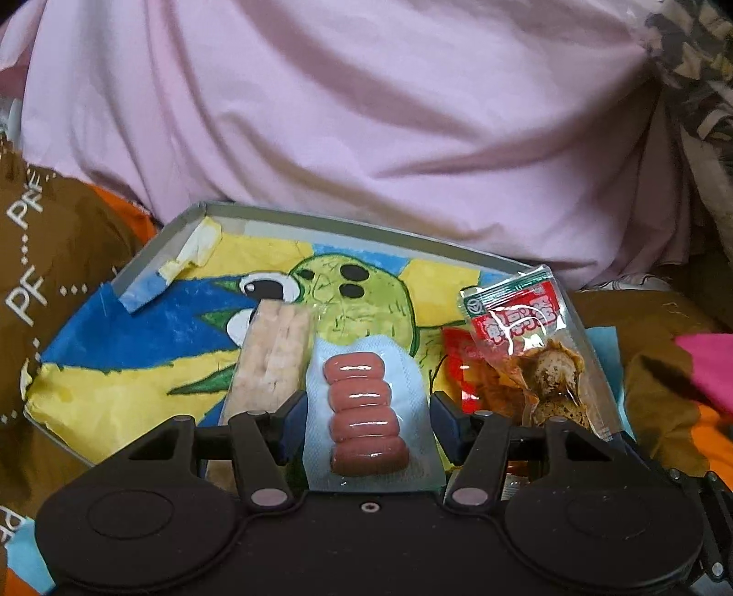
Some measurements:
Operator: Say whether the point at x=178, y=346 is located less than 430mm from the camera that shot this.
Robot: Yes.
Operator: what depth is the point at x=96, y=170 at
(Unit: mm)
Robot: 235mm.
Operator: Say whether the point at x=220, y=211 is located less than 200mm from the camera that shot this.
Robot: No.
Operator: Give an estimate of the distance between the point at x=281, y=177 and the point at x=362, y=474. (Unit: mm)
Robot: 242mm.
